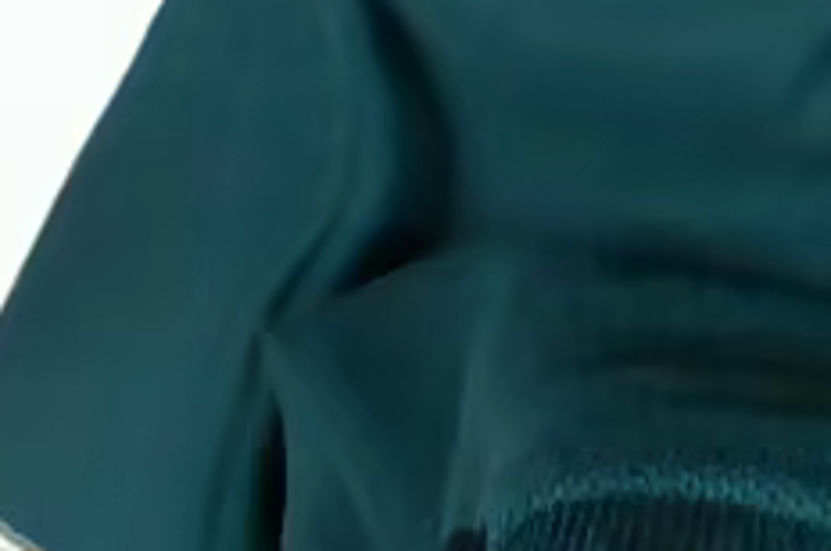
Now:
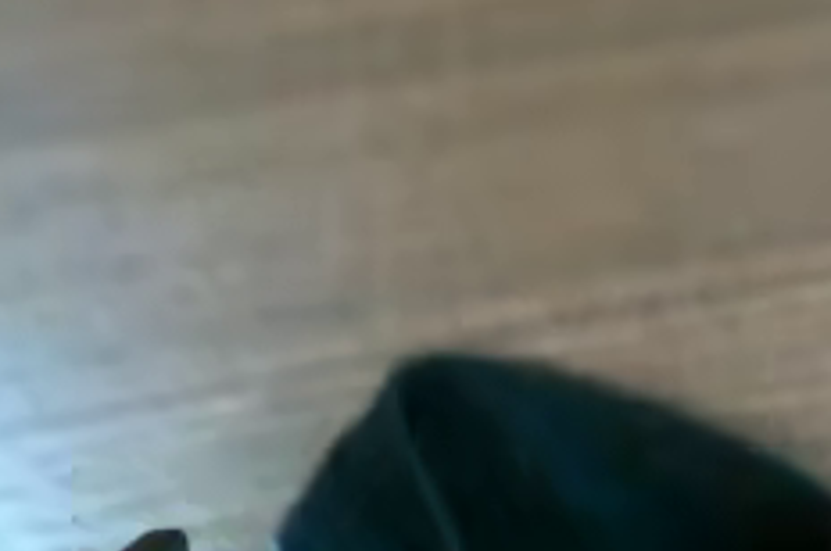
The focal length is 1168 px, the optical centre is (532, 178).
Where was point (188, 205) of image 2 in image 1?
out of view
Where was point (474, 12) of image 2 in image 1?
out of view
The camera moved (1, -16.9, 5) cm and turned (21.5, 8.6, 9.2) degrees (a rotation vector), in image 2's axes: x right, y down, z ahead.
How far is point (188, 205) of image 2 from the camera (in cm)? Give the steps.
Same point in image 1: out of view, so can't triangulate
Depth by eye ≈ 18.9 cm
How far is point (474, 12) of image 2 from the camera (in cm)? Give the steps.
Same point in image 1: out of view, so can't triangulate
Depth by eye ≈ 19.8 cm
